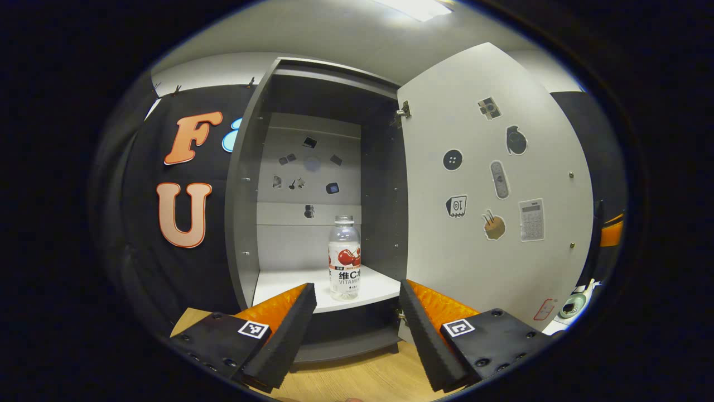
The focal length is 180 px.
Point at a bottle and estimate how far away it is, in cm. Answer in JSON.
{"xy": [343, 246], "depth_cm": 34.5}
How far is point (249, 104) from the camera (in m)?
0.247
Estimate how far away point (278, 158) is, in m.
0.556
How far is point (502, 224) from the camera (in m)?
0.183
